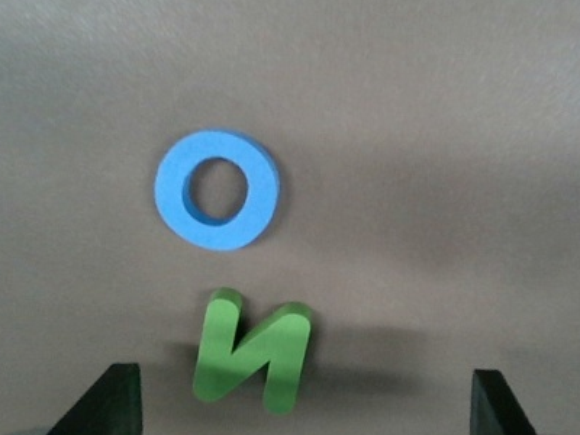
Query: I want to know how far the spot at (44, 145) is from the camera.
Result: 16.1 cm.
Query: How far does the spot at (271, 274) lie from the point of view of this shot?
Result: 16.5 cm.
Query: Distance from the spot at (42, 186) to the spot at (576, 118)?
Result: 15.1 cm.
Query: How far off is the spot at (358, 83) from whoever took this picture?
Result: 15.1 cm.
Query: Please determine how far apart the spot at (271, 274) and the spot at (332, 203) are.
Result: 2.7 cm.
Query: Guess how far the spot at (332, 203) is from the lens.
Result: 15.9 cm.
Query: Depth reading at the spot at (576, 118)?
Result: 14.9 cm.
